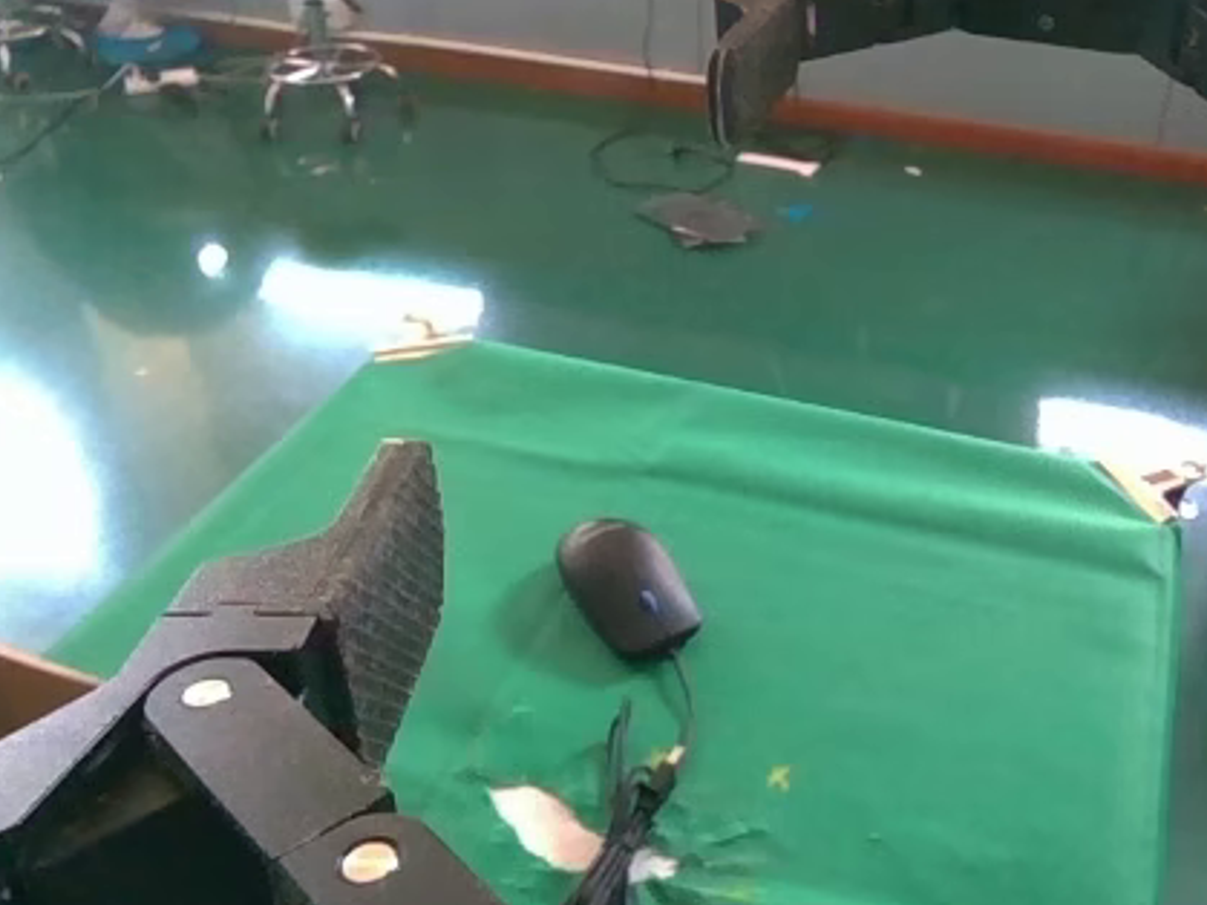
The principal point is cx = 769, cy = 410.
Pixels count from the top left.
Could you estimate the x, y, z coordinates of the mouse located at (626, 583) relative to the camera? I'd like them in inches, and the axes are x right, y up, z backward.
(-3.1, -3.8, -27.4)
